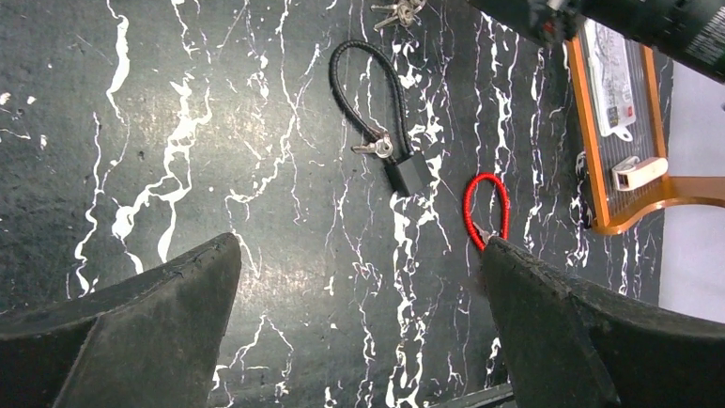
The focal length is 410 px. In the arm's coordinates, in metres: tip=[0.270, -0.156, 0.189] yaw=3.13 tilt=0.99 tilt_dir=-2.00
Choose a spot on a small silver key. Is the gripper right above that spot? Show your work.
Small silver key: pixel (380, 148)
Where the gripper would land: (236, 217)
Error right in the picture ≈ 0.119 m
Error up in the picture ≈ 0.057 m
Picture right, in the arm's axes = (cos(yaw), sin(yaw)) = (cos(3.13), sin(3.13)) = (-1.000, 0.012)
Picture up, in the arm's axes = (-sin(yaw), cos(yaw)) = (-0.012, -1.000)
Move = error right * picture right + error up * picture up = 0.119 * (-1.000, 0.012) + 0.057 * (-0.012, -1.000) = (-0.120, -0.056) m
New position = tip + move = (0.270, -0.156) + (-0.120, -0.056) = (0.150, -0.212) m
Length of the move = sqrt((-0.120)^2 + (-0.056)^2) = 0.132 m
Lined up (within 0.02 m)? 0.132 >= 0.02, so no
